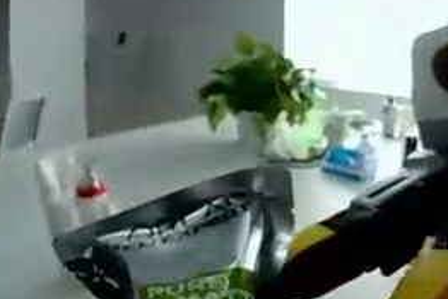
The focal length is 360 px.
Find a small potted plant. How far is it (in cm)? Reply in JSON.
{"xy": [257, 89], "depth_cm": 112.2}
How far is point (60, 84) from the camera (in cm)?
285.6
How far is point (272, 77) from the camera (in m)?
1.113
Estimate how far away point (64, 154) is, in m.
0.440
